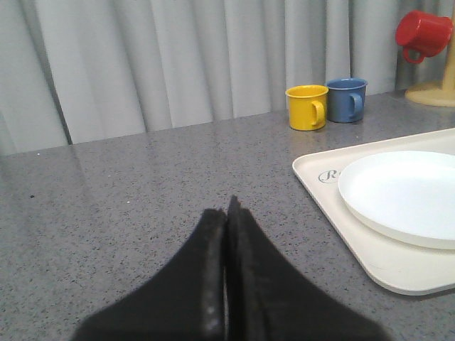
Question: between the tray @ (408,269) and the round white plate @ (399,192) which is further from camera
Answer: the round white plate

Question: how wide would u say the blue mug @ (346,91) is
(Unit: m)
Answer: 0.063 m

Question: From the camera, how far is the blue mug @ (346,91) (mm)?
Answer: 627 mm

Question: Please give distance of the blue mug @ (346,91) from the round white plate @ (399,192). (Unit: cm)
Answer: 25.8 cm

